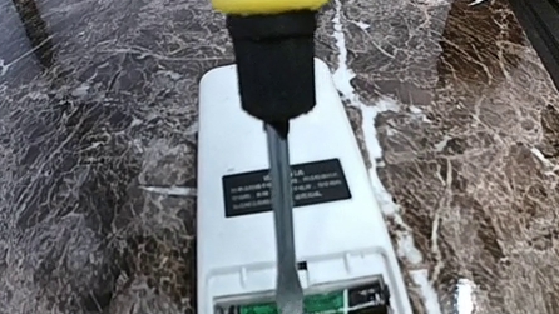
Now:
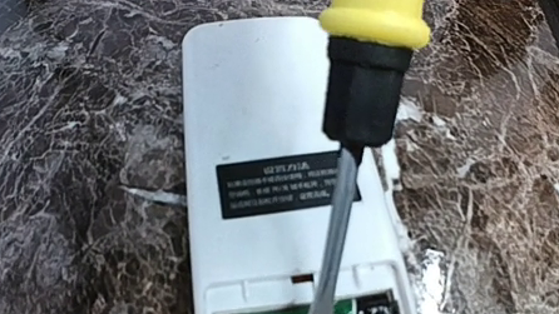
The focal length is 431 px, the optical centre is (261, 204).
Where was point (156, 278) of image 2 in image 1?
[171, 253]
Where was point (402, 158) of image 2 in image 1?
[384, 141]
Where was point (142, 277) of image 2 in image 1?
[159, 253]
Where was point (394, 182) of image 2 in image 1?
[377, 160]
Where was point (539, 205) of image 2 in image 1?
[517, 167]
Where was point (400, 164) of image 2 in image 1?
[382, 146]
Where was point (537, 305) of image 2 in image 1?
[524, 250]
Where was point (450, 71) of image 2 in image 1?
[424, 70]
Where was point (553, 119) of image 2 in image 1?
[525, 97]
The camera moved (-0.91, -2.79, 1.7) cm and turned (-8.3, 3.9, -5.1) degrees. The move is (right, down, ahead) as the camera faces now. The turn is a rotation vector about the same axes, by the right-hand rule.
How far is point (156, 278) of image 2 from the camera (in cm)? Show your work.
Same point in image 1: (171, 253)
Lens distortion: small
Without the rotation = (171, 253) rotated by (8.3, -3.9, 5.1) degrees = (139, 181)
Disparity in y = 181 - 278 = -97 px
Pixels from centre = 181 - 204 = -23 px
Depth = (focal length * move down - pixels from centre * move ahead) / disparity = (431 * (-2.79) - (-23) * 1.7) / (-97) = (-1202.49 - (-39.1)) / (-97) = -1163.39 / (-97) = 12.0 cm
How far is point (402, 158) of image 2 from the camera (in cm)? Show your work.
Same point in image 1: (384, 141)
Lens distortion: too large to triangulate
Estimated depth ≈ 14.2 cm
